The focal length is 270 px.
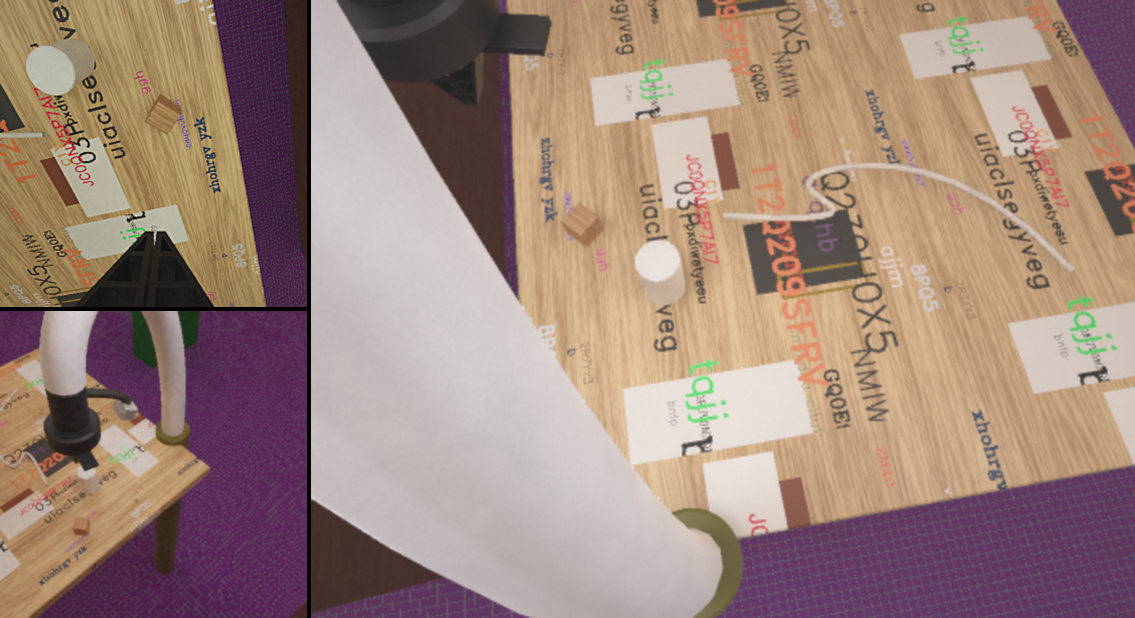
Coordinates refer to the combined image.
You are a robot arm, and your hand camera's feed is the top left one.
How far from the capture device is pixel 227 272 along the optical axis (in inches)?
17.69

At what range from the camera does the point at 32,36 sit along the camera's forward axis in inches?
11.79

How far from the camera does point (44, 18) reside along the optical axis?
290 millimetres

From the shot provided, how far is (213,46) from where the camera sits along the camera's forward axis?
0.286m

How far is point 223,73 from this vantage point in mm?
298

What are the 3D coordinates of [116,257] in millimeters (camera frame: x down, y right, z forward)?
(168, -58, 450)

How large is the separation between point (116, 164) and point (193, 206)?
125 millimetres

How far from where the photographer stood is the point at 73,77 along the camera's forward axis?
24.9 centimetres

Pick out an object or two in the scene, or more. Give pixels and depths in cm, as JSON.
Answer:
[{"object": "cylinder", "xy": [60, 65], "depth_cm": 24.6}, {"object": "cube", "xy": [163, 113], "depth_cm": 29.7}]

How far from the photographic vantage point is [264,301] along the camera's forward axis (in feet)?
1.572

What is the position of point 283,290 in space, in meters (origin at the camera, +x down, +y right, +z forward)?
(0.925, 0.881, 1.773)

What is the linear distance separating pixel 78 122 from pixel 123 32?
0.119 metres

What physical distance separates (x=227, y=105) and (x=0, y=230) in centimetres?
38.4

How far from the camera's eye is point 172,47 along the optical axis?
0.954 ft
